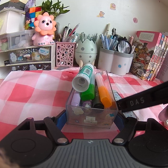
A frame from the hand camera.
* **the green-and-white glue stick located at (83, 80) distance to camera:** 0.163 metres
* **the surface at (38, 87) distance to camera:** 0.214 metres
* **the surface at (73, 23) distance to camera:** 0.350 metres
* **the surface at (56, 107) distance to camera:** 0.172 metres
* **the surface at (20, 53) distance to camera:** 0.231 metres
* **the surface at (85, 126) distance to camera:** 0.139 metres
